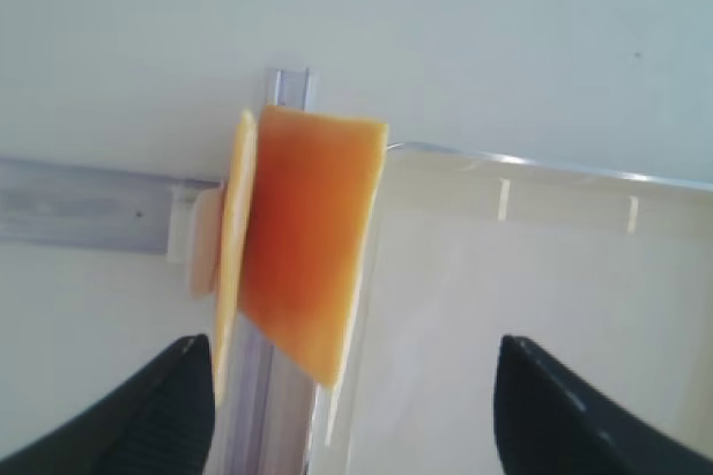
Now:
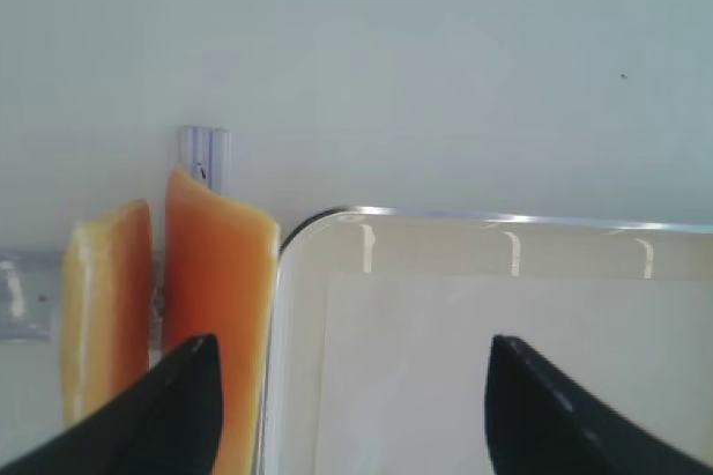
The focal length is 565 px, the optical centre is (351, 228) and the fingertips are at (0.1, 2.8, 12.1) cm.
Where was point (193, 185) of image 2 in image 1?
[294, 113]
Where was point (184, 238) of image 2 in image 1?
[278, 163]
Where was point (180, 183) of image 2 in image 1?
[277, 114]
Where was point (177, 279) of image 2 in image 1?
[265, 200]
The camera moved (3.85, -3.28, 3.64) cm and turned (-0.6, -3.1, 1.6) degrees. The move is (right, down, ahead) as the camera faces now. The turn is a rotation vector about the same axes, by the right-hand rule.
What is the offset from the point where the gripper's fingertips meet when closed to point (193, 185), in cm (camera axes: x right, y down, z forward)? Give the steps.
Same point in image 1: (294, 113)
Lens distortion: small
Without the rotation = (294, 113) rotated by (0.6, 3.1, -1.6) degrees = (321, 109)
Parallax in x = 321 − 193 = 128 px
Pixels from centre = 321 − 351 = -30 px
Depth = (focal length × move right − pixels from centre × move ahead) ÷ parallax = (565 × 3.85 − (-30) × 3.64) ÷ 128 = (2175.25 − (-109.2)) ÷ 128 = 2284.45 ÷ 128 = 17.8 cm
Right of the camera = (x − centre x) × depth ÷ focal length = (193 − 351) × 17.8 ÷ 565 = -5.0 cm
Down from the camera = (y − centre y) × depth ÷ focal length = (185 − 228) × 17.8 ÷ 565 = -1.4 cm
From the fingertips = (right, down, depth) − fingertips = (-5.0, -1.4, 17.8) − (0.1, 2.8, 12.1) = (-5.1, -4.2, 5.7) cm
Would the fingertips close on that exact spot? no
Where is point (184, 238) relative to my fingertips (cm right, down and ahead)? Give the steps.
Same point in image 1: (278, 163)
Lens distortion: small
Without the rotation = (278, 163) rotated by (0.6, 3.1, -1.6) degrees = (307, 159)
Parallax in x = 307 − 184 = 123 px
Pixels from centre = 307 − 351 = -44 px
Depth = (focal length × move right − pixels from centre × move ahead) ÷ parallax = (565 × 3.85 − (-44) × 3.64) ÷ 123 = (2175.25 − (-160.16)) ÷ 123 = 2335.41 ÷ 123 = 19.0 cm
Right of the camera = (x − centre x) × depth ÷ focal length = (184 − 351) × 19.0 ÷ 565 = -5.6 cm
Down from the camera = (y − centre y) × depth ÷ focal length = (238 − 228) × 19.0 ÷ 565 = 0.3 cm
From the fingertips = (right, down, depth) − fingertips = (-5.6, 0.3, 19.0) − (0.1, 2.8, 12.1) = (-5.7, -2.5, 6.9) cm
Would the fingertips close on that exact spot? no
